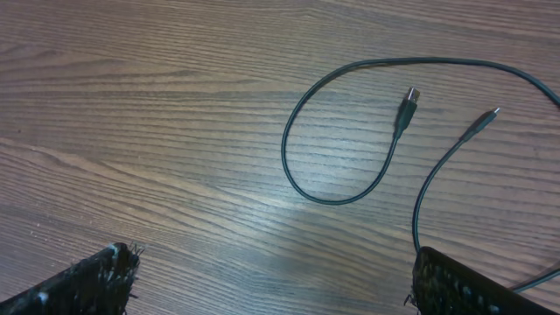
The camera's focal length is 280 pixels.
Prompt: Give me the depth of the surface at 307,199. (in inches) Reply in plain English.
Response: In camera coordinates, the surface at 307,199 has a depth of 11.1 in.

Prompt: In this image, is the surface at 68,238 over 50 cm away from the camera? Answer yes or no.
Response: No

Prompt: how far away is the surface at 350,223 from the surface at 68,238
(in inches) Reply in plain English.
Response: The segment joining the surface at 68,238 and the surface at 350,223 has a length of 11.9 in.

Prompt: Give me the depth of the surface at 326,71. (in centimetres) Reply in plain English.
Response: Seen from the camera, the surface at 326,71 lies at a depth of 29.8 cm.

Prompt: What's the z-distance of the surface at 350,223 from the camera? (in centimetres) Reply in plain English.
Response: The surface at 350,223 appears at a camera distance of 27.3 cm.

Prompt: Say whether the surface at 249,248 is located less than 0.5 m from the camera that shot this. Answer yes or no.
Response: Yes

